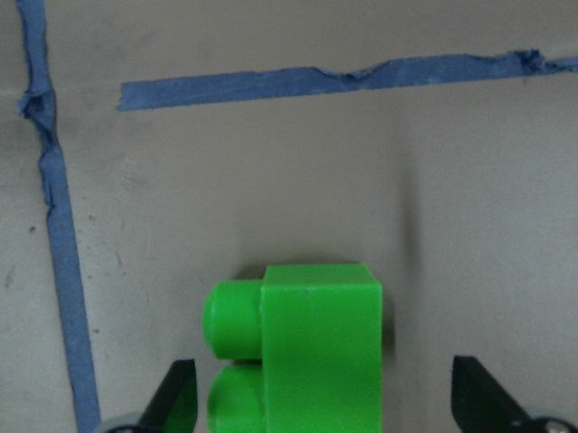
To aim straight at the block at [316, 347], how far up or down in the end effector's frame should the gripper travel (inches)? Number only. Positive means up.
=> +0.8
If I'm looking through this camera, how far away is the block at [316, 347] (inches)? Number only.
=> 5.2
